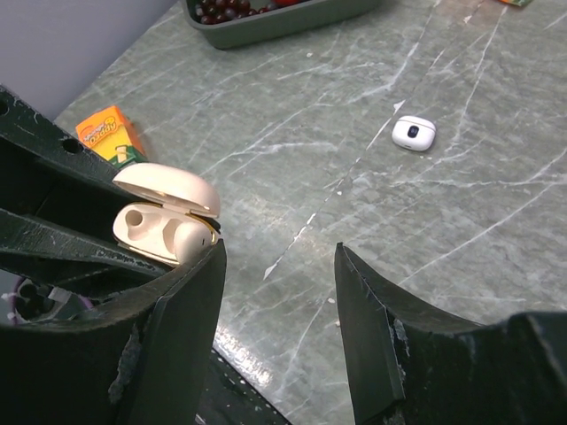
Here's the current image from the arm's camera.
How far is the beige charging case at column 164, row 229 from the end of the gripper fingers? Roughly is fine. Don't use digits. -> Five centimetres
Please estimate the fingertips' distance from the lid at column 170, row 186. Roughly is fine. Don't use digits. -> Five centimetres
